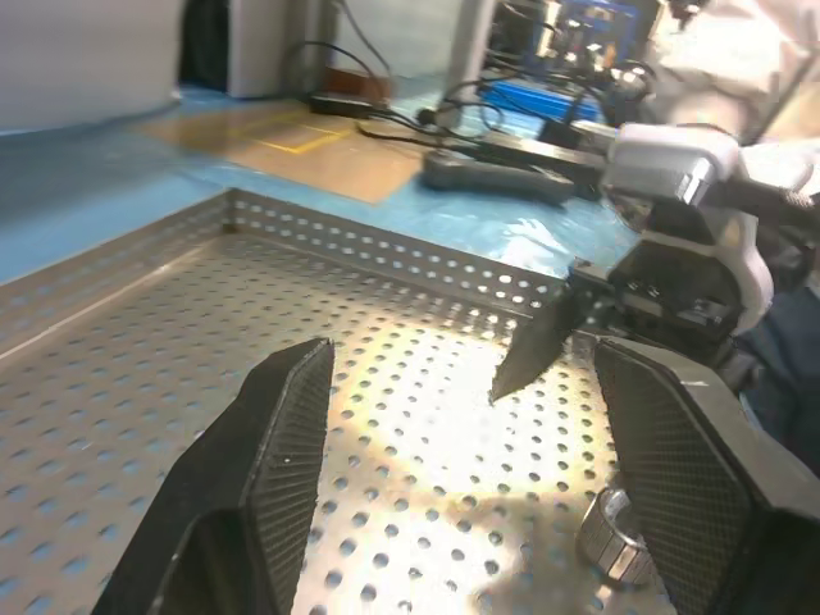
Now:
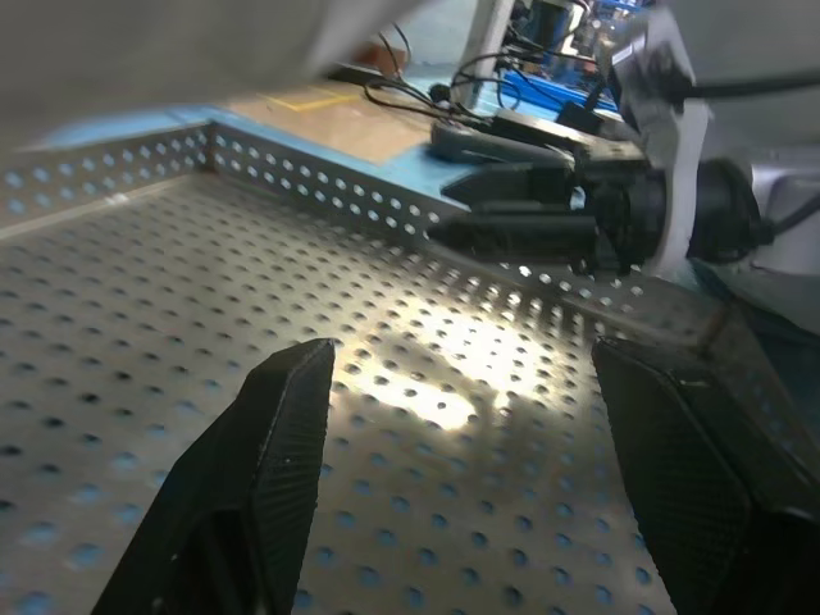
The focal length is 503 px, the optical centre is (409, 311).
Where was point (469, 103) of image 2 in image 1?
[455, 123]
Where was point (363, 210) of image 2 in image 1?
[371, 256]
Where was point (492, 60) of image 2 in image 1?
[473, 87]
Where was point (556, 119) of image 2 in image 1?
[539, 137]
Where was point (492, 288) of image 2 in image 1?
[491, 318]
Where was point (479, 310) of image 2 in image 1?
[481, 340]
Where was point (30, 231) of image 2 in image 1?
[99, 310]
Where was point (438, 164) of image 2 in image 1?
[432, 195]
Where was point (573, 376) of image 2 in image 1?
[565, 392]
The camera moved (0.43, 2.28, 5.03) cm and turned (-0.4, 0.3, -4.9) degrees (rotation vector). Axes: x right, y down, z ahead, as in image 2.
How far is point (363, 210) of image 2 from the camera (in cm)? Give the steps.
In image 1: (371, 256)
Lens distortion: small
Corrected for the turn = (371, 256) rotated by (0.4, -0.3, 4.9) degrees = (373, 249)
Disparity in y = 249 - 210 = 39 px
Pixels from centre = 249 - 311 = -62 px
Depth = (focal length * move down - pixels from centre * move ahead) / disparity = (503 * 2.28 - (-62) * 5.03) / 39 = (1146.84 - (-311.86)) / 39 = 1458.7 / 39 = 37.4 cm
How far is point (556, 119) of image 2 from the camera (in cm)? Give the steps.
In image 1: (539, 137)
Lens distortion: small
Corrected for the turn = (539, 137) rotated by (0.4, -0.3, 4.9) degrees = (551, 145)
Disparity in y = 145 - 119 = 26 px
Pixels from centre = 145 - 311 = -166 px
Depth = (focal length * move down - pixels from centre * move ahead) / disparity = (503 * 2.28 - (-166) * 5.03) / 26 = (1146.84 - (-834.98)) / 26 = 1981.82 / 26 = 76.2 cm
